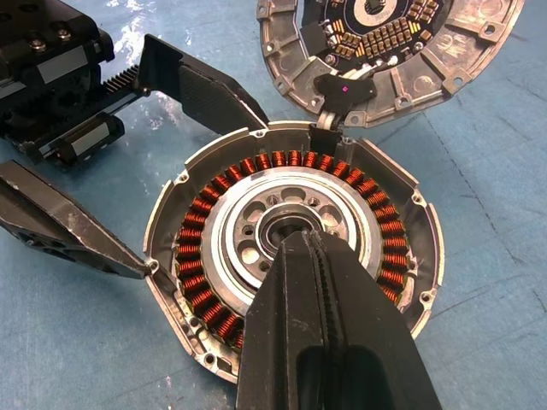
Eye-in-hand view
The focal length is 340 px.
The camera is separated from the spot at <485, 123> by 17.4 cm.
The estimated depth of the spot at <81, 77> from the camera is 14.1 cm.
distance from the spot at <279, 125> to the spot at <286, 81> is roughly 1.7 cm
